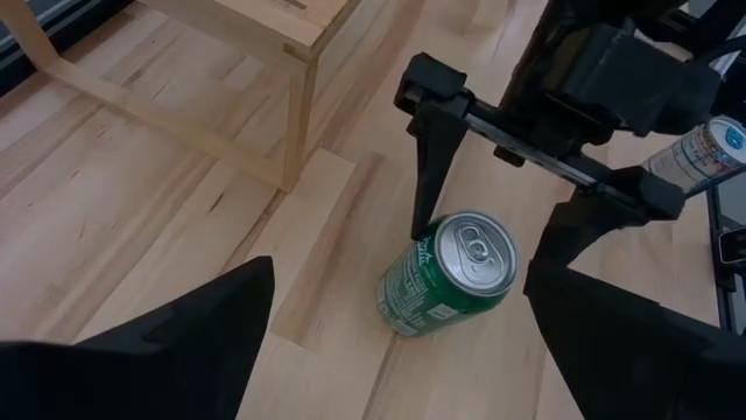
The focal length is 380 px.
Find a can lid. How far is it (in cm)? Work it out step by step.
Location: (474, 245)
Opposite edges: (476, 211), (476, 294)
Span in the image = 294 - 211 = 83 px
Physical span ≈ 5.2 cm
Distance from the camera = focal length × physical span / span in the image = 380 × 5.2 / 83 = 23.8 cm
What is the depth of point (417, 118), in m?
0.224
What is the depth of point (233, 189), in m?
0.333
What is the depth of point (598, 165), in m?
0.236
